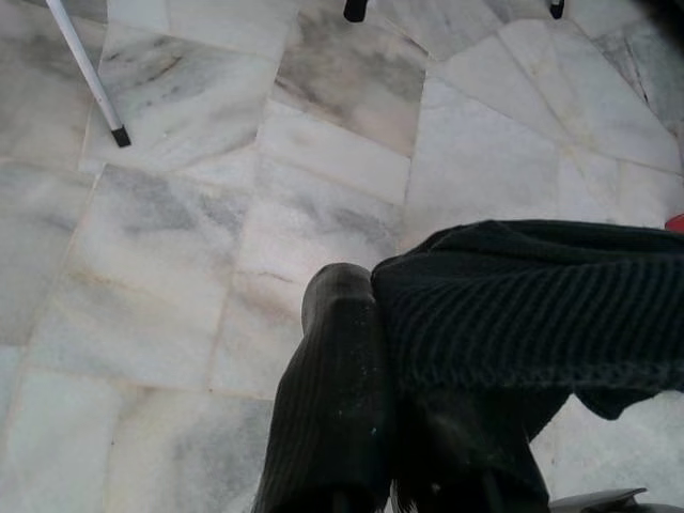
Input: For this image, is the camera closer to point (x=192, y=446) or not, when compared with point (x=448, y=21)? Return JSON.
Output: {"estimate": true}
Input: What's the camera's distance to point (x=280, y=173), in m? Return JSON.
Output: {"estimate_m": 0.823}
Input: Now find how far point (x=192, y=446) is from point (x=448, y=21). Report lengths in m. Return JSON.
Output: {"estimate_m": 1.042}
